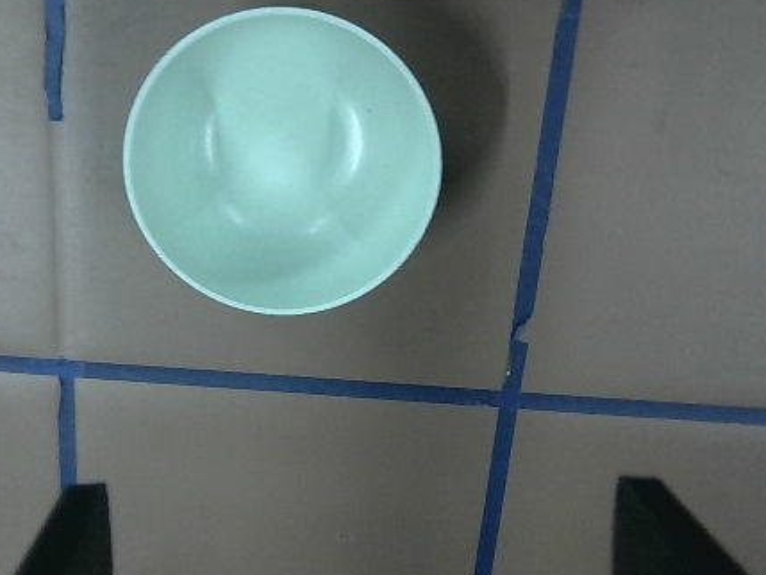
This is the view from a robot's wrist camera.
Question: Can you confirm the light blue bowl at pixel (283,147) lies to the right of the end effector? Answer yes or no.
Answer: no

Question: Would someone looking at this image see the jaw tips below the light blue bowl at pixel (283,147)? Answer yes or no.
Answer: yes

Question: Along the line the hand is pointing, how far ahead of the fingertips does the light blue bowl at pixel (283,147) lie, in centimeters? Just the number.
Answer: 24.5

